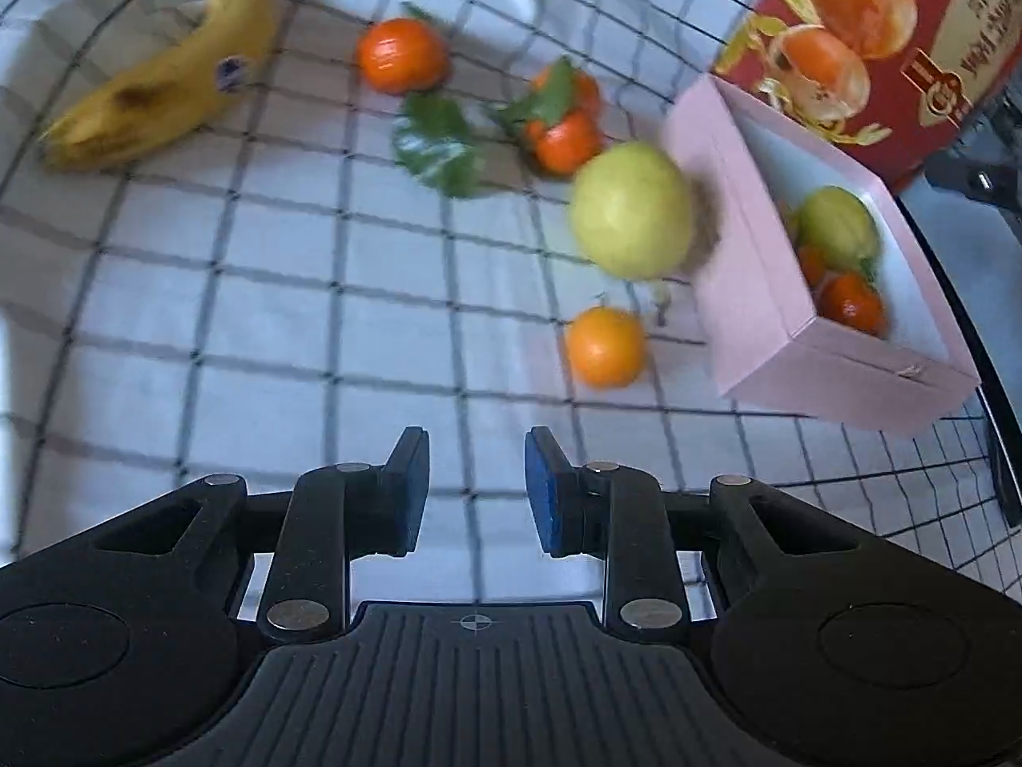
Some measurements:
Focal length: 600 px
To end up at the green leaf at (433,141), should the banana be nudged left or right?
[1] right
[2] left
[1] right
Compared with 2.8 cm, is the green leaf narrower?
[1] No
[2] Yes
[1] No
